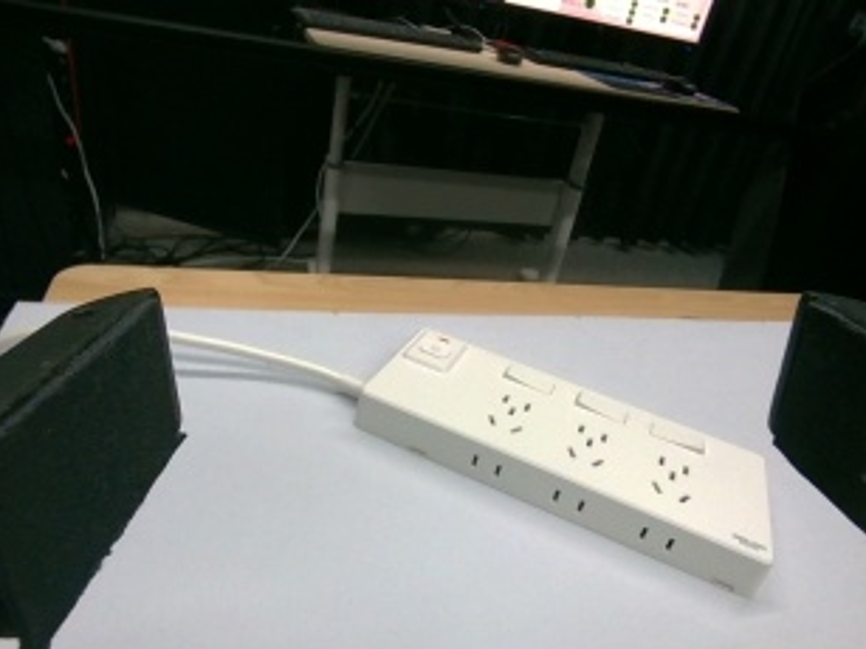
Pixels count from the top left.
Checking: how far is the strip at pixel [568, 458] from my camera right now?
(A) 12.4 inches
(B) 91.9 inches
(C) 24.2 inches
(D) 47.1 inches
(A) 12.4 inches
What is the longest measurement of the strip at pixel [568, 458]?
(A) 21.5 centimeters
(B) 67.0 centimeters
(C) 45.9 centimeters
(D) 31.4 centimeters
(A) 21.5 centimeters
